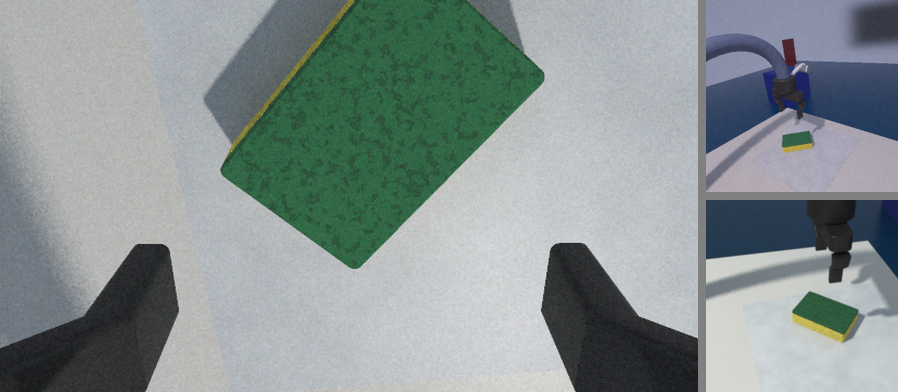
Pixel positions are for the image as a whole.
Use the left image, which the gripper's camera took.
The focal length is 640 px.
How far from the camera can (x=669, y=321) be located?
0.31 meters

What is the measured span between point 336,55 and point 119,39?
94 mm

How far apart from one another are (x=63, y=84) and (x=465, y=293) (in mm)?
202

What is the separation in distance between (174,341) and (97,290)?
0.05 meters

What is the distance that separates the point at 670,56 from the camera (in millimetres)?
259

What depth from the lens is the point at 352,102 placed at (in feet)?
0.78

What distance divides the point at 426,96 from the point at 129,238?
0.507 ft

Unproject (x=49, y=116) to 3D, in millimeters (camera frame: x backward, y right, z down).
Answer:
(-274, -127, -34)

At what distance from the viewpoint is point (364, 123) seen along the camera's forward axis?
0.24 meters

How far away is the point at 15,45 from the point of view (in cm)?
26.1

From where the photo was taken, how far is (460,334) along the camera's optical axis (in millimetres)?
318

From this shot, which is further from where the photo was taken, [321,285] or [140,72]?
[321,285]

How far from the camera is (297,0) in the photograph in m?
0.25

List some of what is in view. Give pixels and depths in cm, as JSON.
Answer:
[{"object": "sponge", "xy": [379, 119], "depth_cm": 24.0}]

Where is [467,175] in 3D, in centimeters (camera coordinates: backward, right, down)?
(-28.2, 5.2, -0.9)

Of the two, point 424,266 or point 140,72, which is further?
point 424,266

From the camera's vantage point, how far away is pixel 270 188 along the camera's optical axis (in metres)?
0.25
